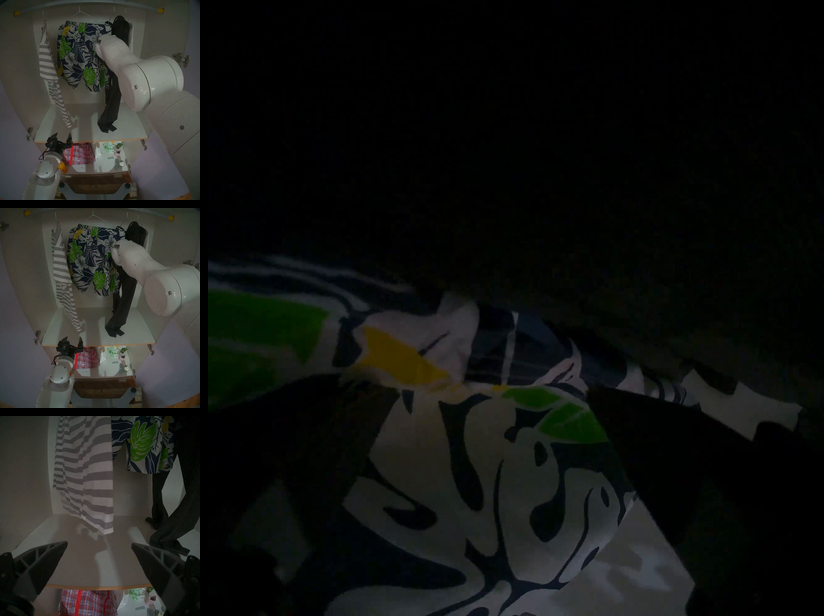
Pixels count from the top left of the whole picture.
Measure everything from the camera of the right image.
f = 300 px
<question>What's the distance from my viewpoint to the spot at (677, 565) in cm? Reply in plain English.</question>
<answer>I'd estimate 42.5 centimetres.</answer>
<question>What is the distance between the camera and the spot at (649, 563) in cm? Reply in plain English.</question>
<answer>About 45.8 centimetres.</answer>
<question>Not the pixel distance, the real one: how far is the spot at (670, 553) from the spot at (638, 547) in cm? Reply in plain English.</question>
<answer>I get 6.3 centimetres.</answer>
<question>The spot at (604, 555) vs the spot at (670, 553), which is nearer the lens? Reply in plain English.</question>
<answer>The nearer one is the spot at (670, 553).</answer>
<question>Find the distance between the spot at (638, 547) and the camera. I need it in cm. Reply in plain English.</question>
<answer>I'd estimate 48.4 centimetres.</answer>
